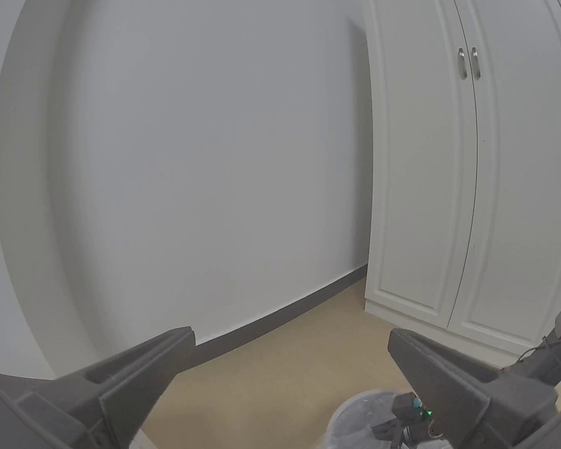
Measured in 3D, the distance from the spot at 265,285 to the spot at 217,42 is 0.892 metres.
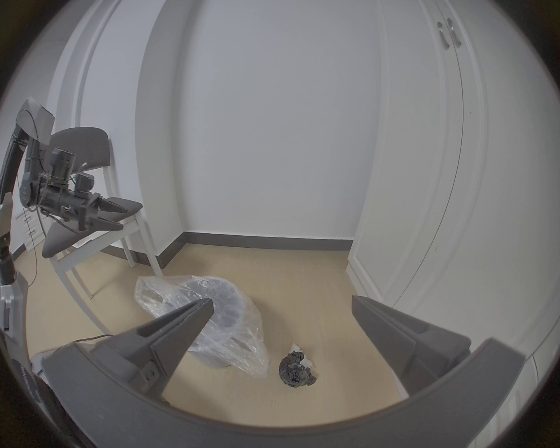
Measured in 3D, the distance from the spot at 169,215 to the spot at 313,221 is 0.877 metres.
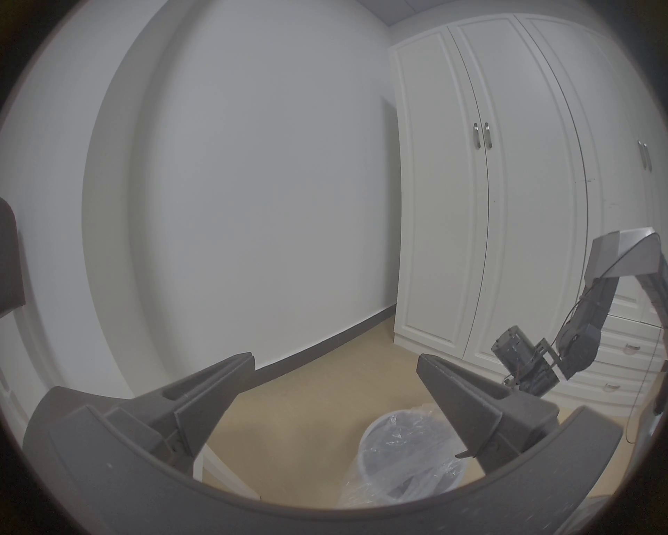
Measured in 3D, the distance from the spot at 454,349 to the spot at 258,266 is 0.932 metres.
